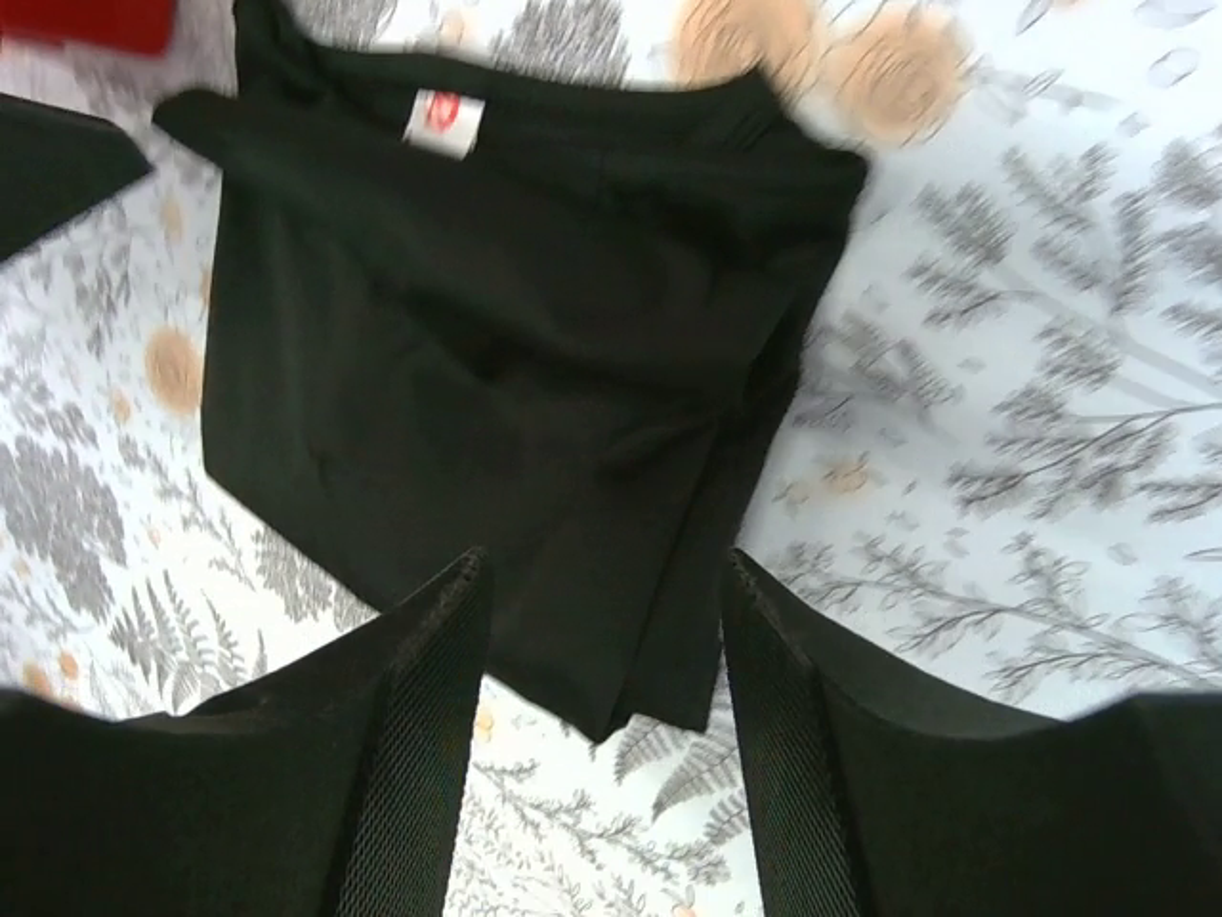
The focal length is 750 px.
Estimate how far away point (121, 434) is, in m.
0.377
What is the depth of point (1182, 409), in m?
0.169
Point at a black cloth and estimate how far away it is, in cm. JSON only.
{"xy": [524, 348], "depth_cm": 22.3}
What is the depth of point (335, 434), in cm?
26.6
